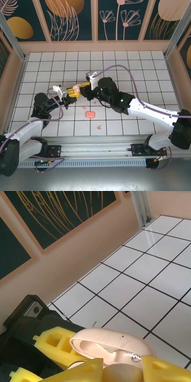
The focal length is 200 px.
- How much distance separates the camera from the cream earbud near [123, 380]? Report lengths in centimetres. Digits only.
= 8.4
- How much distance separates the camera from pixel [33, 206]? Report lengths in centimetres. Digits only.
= 57.1
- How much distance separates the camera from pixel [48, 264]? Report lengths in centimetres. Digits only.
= 64.9
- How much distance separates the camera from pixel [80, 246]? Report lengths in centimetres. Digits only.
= 69.0
